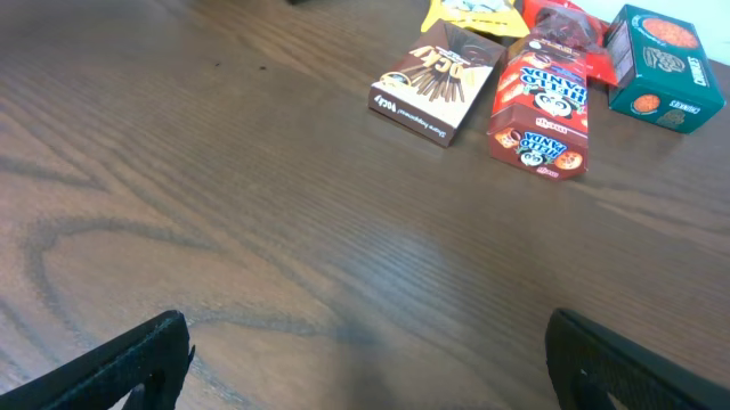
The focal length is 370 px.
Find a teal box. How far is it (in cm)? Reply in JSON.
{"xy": [667, 95], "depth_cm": 33.5}
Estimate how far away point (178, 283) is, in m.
0.205
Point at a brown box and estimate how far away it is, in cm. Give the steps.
Location: (424, 92)
Edges: (403, 58), (473, 98)
Apparent size = sqrt((473 - 403)^2 + (98 - 58)^2) = 81 px
Real size ≈ 6.9 cm
Depth = focal length * real size / apparent size = 370 * 6.9 / 81 = 31.5 cm
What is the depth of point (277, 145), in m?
0.274
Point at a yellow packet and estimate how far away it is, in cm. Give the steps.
Location: (487, 16)
Edges: (426, 18), (521, 18)
Apparent size = 521 - 426 = 95 px
Real size ≈ 10.2 cm
Depth = focal length * real size / apparent size = 370 * 10.2 / 95 = 39.7 cm
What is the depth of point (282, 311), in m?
0.205
